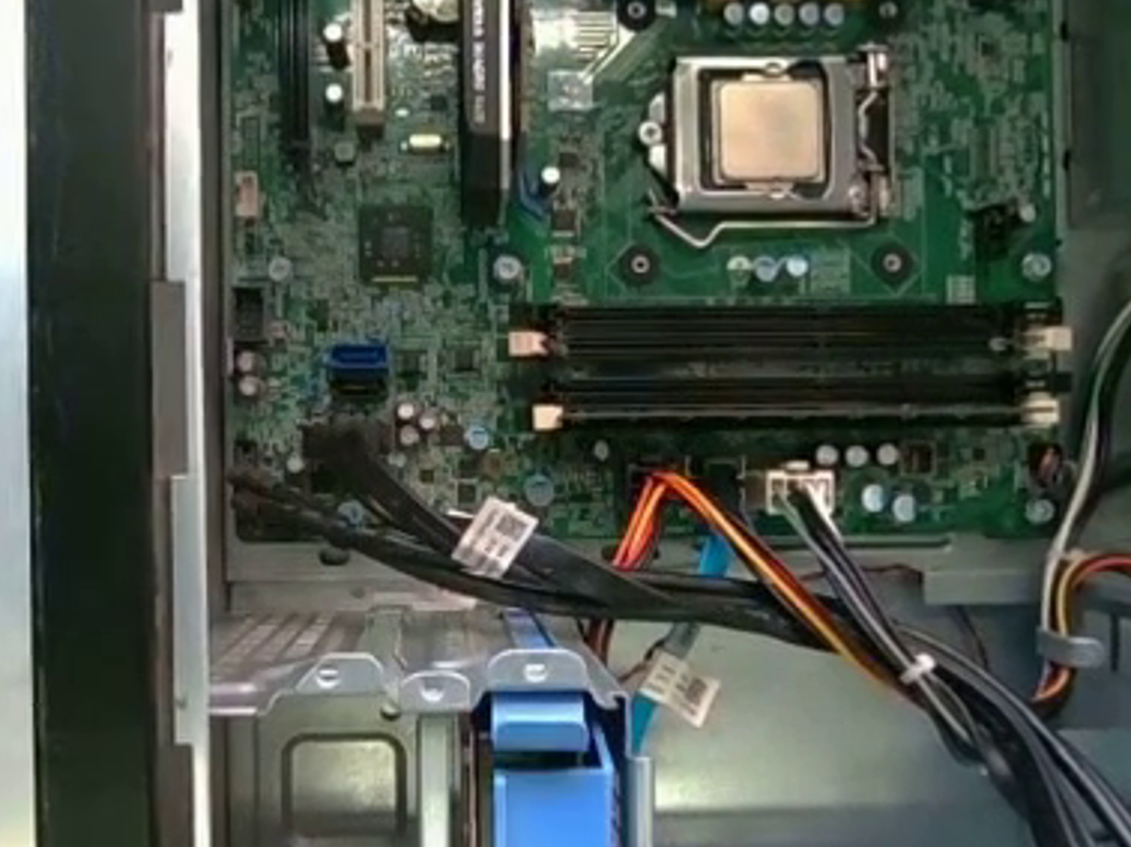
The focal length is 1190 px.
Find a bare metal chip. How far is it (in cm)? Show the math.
Position in the image: (770, 121)
Edge pixels: (713, 131), (824, 131)
Apparent size = 824 - 713 = 111 px
Physical size ≈ 3.3 cm
Distance from the camera = focal length · physical size / apparent size = 1190 · 3.3 / 111 = 35.4 cm
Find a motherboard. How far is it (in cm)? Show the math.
Position in the image: (644, 151)
Edge pixels: (228, 145), (1057, 145)
Apparent size = 1057 - 228 = 829 px
Physical size ≈ 24.7 cm
Distance from the camera = focal length · physical size / apparent size = 1190 · 24.7 / 829 = 35.5 cm
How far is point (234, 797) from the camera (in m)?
0.358
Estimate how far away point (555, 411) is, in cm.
32.6
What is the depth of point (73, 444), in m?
0.187
